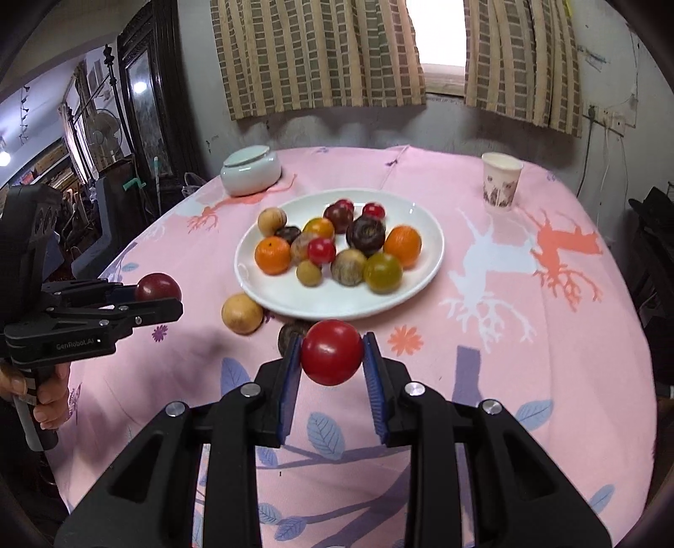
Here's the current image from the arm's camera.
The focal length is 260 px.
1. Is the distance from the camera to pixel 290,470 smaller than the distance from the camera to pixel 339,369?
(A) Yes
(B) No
B
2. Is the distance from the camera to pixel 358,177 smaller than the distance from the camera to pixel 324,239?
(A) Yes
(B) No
B
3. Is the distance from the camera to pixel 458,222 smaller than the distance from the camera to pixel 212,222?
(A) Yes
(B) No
A
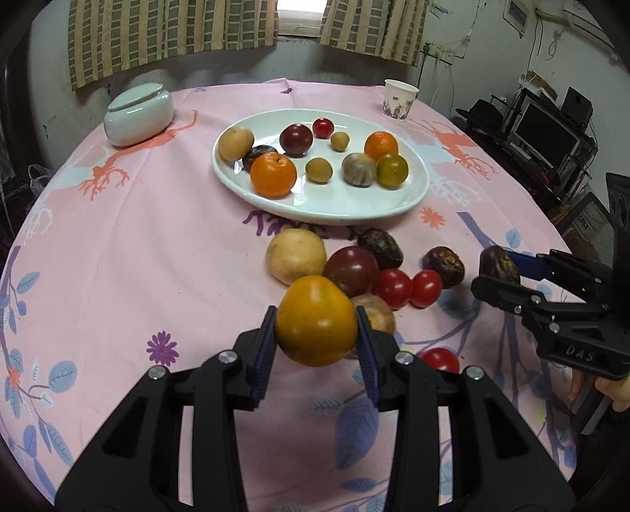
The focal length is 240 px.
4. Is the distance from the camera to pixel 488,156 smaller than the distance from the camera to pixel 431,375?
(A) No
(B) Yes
A
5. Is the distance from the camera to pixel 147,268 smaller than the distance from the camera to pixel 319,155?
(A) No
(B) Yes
B
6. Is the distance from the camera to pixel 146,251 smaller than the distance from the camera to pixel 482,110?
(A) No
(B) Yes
B
